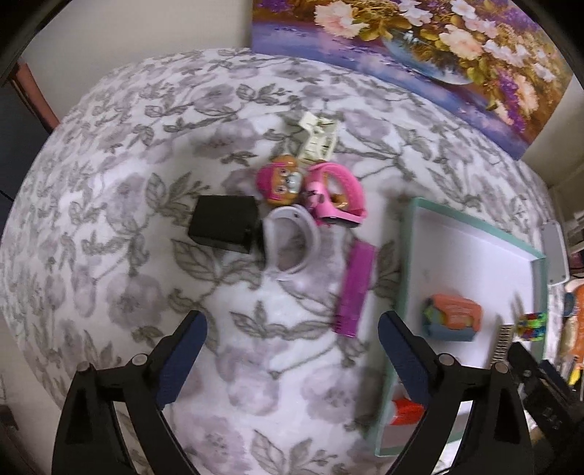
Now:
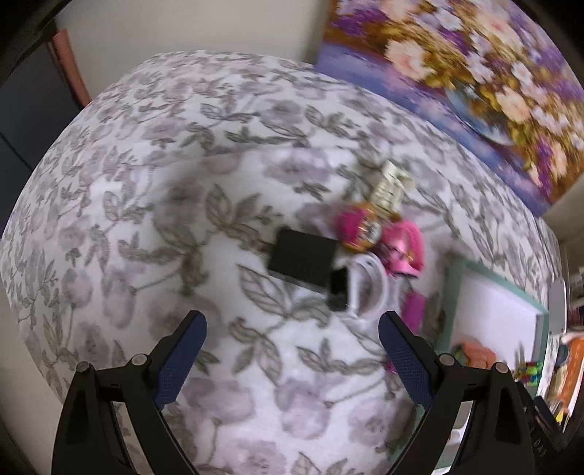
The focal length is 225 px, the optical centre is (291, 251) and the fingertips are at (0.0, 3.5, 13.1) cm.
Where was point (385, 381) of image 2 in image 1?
[338, 345]
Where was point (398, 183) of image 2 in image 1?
[319, 130]
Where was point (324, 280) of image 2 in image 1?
[242, 237]
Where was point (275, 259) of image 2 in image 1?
[192, 225]
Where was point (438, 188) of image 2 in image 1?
[381, 133]
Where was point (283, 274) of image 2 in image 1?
[206, 239]
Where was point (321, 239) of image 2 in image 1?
[237, 198]
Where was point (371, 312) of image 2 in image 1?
[303, 265]
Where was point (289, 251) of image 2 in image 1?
[204, 215]
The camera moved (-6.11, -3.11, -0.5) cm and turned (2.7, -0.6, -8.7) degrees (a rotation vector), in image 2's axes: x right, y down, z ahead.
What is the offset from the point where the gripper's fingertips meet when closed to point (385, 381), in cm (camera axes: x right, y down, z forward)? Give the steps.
Same point in image 1: (338, 345)
Lens distortion: too large to triangulate
Depth by eye ≈ 17.3 cm
Right of the camera ≈ 8.9 cm
Down from the camera ≈ 12.3 cm
Offset = (right, down, depth) - fingertips = (8.9, 12.3, 17.3) - (0.0, 3.5, 13.1) = (8.9, 8.8, 4.2) cm
If I closed now, would that point be between the fingertips? no
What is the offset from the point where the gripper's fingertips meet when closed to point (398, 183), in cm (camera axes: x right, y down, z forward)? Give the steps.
Same point in image 1: (319, 130)
Lens distortion: too large to triangulate
Depth by eye ≈ 19.1 cm
Right of the camera ≈ 10.3 cm
Down from the camera ≈ -6.5 cm
Offset = (right, down, depth) - fingertips = (10.3, -6.5, 19.1) - (0.0, 3.5, 13.1) = (10.3, -10.0, 6.0) cm
If I closed now, would that point be between the fingertips? no
